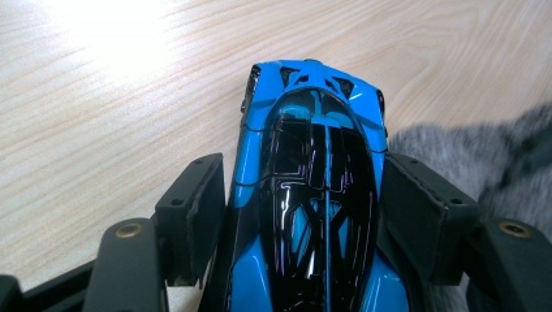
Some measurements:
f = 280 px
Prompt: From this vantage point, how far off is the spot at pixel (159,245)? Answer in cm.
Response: 6.2 cm

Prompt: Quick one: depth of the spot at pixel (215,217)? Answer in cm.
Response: 8.3 cm

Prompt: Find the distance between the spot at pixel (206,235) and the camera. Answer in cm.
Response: 7.5 cm

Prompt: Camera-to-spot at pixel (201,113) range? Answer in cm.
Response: 14.5 cm

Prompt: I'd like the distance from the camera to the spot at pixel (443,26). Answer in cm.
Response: 23.7 cm

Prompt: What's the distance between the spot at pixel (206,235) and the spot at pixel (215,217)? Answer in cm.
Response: 0.8 cm

